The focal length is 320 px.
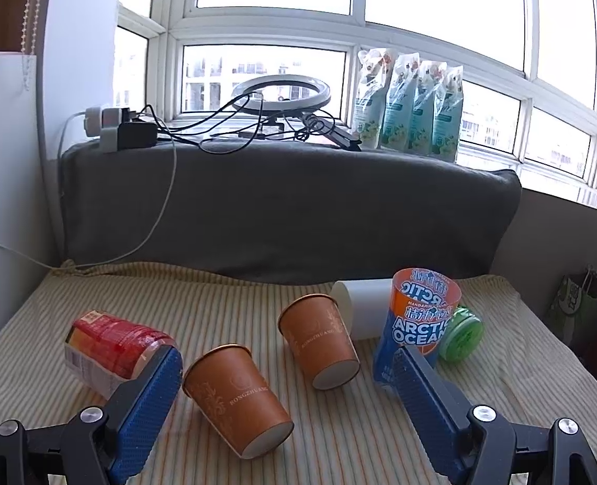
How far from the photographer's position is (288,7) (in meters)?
0.986

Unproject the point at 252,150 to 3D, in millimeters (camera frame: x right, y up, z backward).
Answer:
(-66, 136, -459)

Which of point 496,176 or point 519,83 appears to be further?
point 519,83

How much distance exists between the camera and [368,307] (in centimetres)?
35.1

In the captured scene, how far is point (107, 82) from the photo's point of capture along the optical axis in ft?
2.005

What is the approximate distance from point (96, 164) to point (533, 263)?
0.902m

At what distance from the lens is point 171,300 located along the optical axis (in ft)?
1.374

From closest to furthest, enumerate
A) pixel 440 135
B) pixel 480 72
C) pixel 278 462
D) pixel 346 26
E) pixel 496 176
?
1. pixel 278 462
2. pixel 496 176
3. pixel 440 135
4. pixel 346 26
5. pixel 480 72

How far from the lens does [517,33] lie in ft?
3.444

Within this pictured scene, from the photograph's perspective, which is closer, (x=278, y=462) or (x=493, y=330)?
(x=278, y=462)

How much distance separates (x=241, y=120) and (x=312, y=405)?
28.06 inches

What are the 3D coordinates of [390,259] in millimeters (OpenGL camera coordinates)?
(162, -29, -550)

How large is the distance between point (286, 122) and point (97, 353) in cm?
57.7

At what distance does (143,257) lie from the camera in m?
0.491

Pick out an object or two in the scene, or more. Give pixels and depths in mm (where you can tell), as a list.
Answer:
- ring light [281, 95]
- white cup [365, 306]: 350 mm
- grey cushion [289, 207]: 494 mm

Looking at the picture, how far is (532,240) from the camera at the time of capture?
570mm

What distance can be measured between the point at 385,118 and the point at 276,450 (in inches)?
25.72

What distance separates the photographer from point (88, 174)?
441mm
